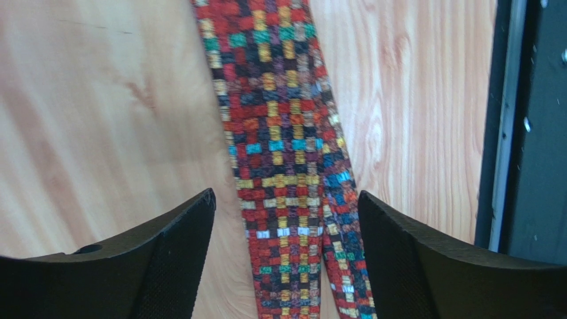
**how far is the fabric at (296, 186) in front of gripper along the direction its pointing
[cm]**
2.0 centimeters

